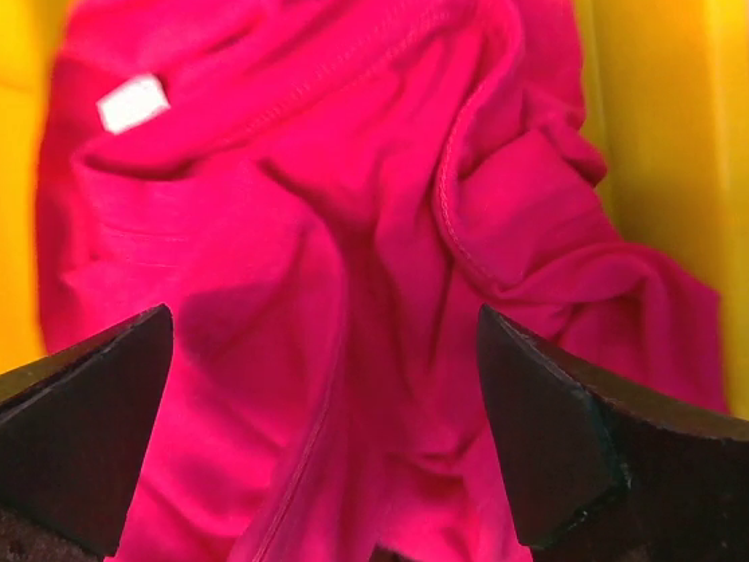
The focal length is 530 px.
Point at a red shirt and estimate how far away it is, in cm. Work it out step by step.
Position in the image: (342, 205)
Edge pixels: (38, 258), (669, 258)
Apparent span = 669 − 38 = 631 px
Real span ≈ 20.5 cm
Distance from the camera = focal length × real span / apparent span = 530 × 20.5 / 631 = 17.2 cm
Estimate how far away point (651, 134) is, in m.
0.171
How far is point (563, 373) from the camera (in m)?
0.096
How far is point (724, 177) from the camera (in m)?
0.145
